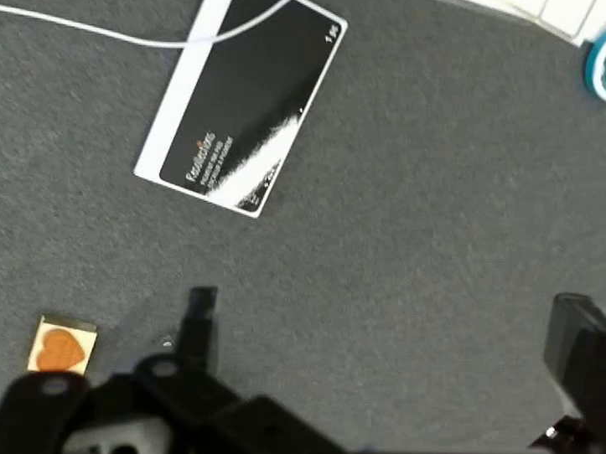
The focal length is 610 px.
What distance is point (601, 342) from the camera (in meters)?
0.140

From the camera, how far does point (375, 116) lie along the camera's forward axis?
0.604 meters

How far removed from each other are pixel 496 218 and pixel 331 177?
20.7cm

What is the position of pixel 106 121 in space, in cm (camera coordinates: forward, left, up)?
(52.3, 16.9, 9.1)

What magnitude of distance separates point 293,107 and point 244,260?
0.157 meters

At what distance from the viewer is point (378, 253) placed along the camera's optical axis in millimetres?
659

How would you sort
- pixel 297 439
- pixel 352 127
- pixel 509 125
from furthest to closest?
1. pixel 509 125
2. pixel 352 127
3. pixel 297 439

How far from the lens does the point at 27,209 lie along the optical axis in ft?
1.733

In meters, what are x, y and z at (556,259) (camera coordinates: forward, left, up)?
(0.742, -0.299, -0.039)

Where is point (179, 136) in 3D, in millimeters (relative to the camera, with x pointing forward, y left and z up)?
(543, 109, 80)

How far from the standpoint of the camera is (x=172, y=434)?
10.4 cm

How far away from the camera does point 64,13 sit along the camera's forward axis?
1.600ft

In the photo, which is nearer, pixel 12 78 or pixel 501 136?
pixel 12 78

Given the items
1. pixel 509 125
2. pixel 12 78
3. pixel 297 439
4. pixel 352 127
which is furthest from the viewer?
pixel 509 125

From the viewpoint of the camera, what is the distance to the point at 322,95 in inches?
22.77

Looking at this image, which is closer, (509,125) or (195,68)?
(195,68)

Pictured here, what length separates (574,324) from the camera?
0.152 m

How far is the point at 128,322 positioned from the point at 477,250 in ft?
1.273

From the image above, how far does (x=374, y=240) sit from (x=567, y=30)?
28.5cm

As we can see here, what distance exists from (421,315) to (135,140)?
375 millimetres

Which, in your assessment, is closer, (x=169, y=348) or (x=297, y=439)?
(x=297, y=439)

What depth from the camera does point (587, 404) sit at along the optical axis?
14.4 cm

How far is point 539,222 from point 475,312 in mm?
127
